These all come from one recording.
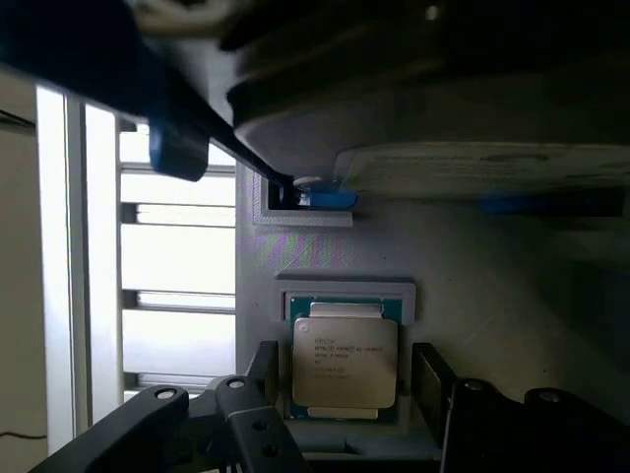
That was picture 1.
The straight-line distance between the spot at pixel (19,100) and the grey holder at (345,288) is 1159 millimeters.
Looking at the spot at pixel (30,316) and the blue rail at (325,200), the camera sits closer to the blue rail at (325,200).
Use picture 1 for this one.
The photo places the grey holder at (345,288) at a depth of 154 millimeters.
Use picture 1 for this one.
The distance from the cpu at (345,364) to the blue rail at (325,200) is 64 millimeters.
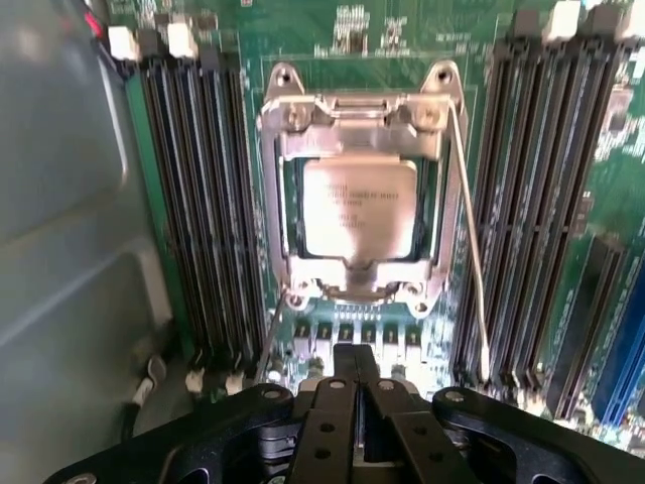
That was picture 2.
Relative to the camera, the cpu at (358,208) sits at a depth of 154 millimeters.
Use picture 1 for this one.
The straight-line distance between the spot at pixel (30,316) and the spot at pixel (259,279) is 1136 millimeters.
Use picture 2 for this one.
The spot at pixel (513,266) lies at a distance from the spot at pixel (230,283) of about 123 millimeters.
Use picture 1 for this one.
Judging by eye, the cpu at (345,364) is 151 millimeters from the camera.
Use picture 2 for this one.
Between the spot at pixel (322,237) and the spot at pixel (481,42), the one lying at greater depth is the spot at pixel (322,237).
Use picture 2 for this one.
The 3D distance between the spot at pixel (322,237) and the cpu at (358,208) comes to 19 millimeters.
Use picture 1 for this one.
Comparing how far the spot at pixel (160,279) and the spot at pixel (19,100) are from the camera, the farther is the spot at pixel (19,100).
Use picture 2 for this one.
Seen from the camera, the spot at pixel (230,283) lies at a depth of 184 millimeters.
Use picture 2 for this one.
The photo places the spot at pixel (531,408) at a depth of 174 millimeters.
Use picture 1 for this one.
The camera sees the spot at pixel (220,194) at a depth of 168 millimeters.
